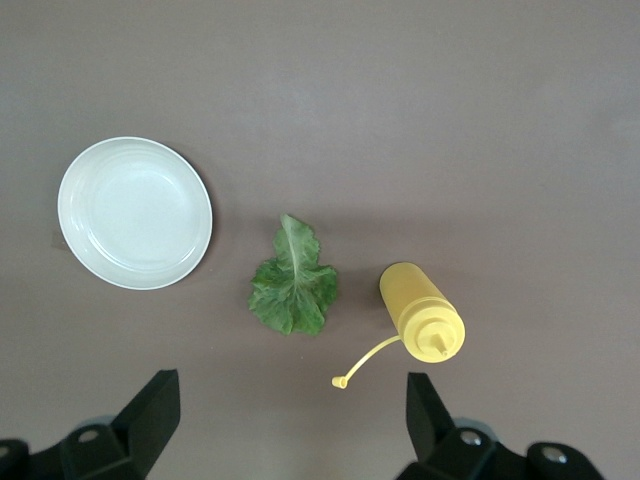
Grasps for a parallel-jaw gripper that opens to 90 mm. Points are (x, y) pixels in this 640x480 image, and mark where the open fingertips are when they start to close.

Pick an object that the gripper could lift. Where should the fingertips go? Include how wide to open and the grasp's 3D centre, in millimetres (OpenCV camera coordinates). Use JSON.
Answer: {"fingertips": [[392, 343], [462, 302]], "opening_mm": 83, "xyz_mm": [109, 85, 401]}

